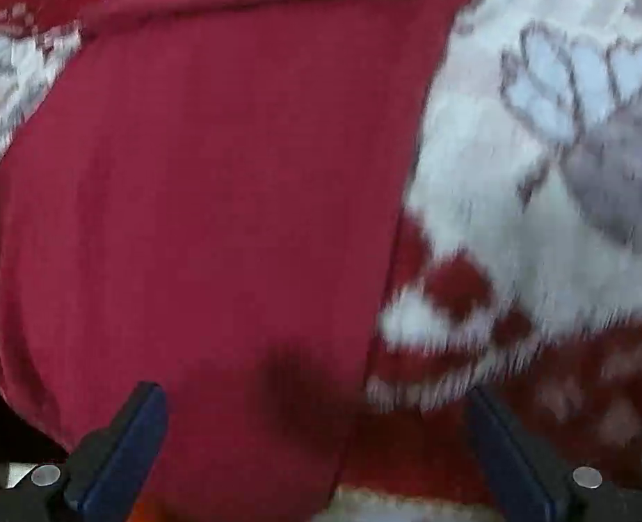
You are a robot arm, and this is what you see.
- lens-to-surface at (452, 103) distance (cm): 18.7
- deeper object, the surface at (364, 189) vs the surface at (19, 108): surface at (19, 108)
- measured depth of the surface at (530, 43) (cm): 19.7
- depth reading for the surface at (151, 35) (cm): 29.8
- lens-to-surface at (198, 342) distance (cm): 18.3
